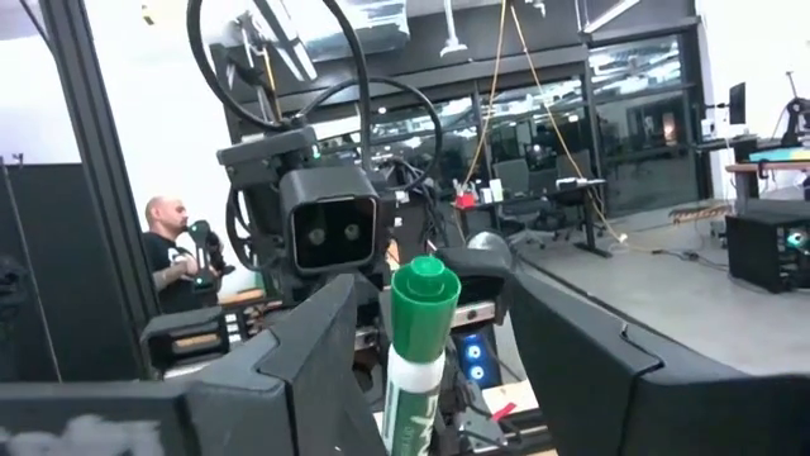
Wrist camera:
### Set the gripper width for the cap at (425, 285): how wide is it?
0.6 inches

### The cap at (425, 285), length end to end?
1.2 inches

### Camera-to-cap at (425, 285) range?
4.0 inches

